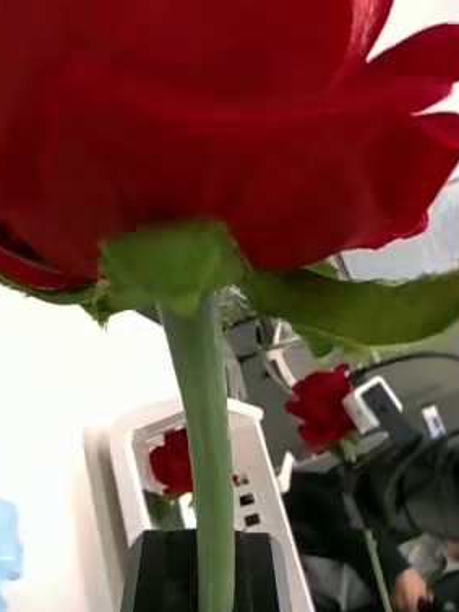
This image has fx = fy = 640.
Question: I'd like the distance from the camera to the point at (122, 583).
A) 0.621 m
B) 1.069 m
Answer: A)

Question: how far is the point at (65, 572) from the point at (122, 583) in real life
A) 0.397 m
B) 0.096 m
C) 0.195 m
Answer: B)

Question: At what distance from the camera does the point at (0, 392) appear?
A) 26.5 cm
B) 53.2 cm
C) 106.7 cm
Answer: B)

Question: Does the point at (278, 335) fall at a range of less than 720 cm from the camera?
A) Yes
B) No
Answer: A)

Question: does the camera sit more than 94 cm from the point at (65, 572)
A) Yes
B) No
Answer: B)

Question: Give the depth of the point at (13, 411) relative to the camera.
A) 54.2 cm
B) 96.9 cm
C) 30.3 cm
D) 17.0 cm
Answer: A)

